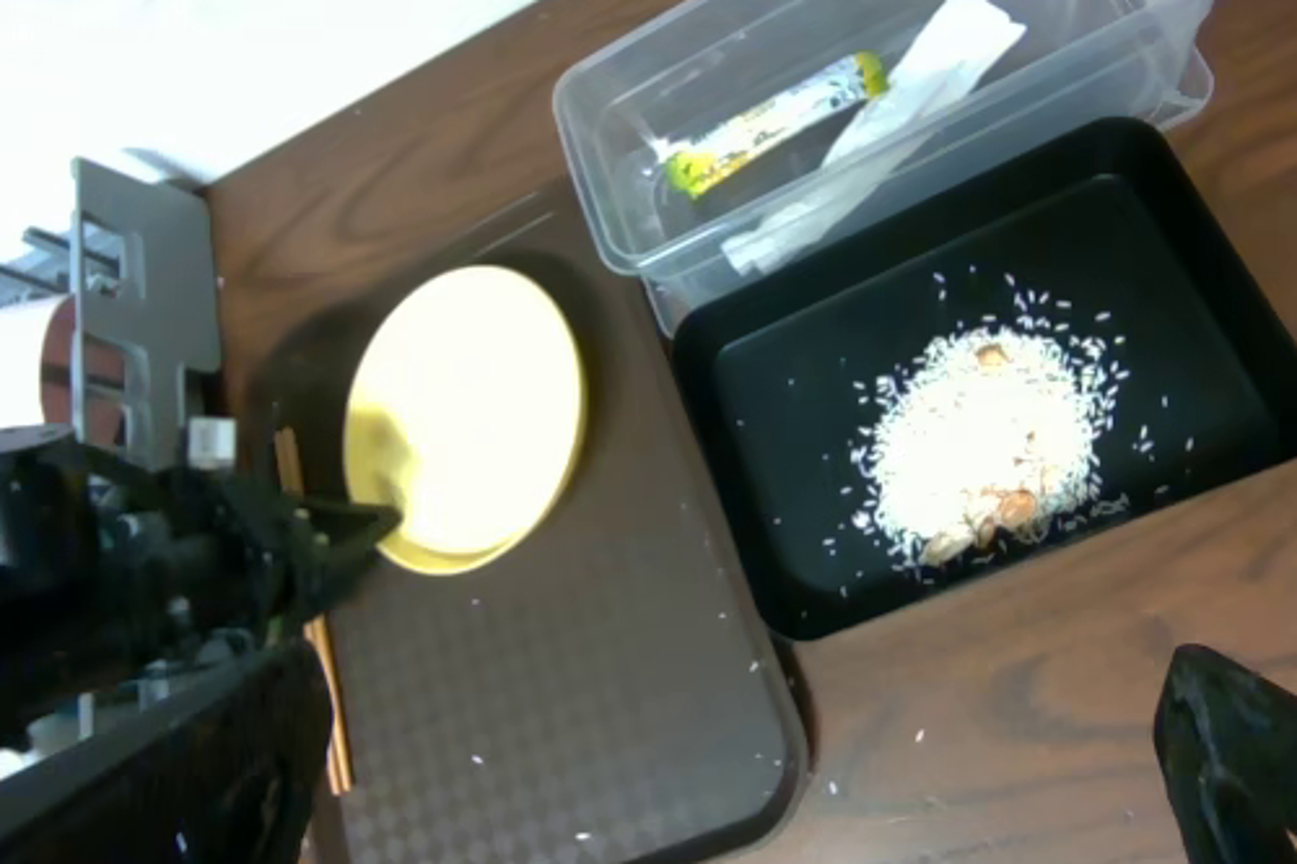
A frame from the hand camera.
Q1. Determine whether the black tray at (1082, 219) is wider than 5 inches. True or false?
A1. True.

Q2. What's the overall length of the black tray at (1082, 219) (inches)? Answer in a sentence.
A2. I'd say 11.0 inches.

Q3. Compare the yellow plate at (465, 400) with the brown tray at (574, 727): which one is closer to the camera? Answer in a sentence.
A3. The nearer one is the brown tray.

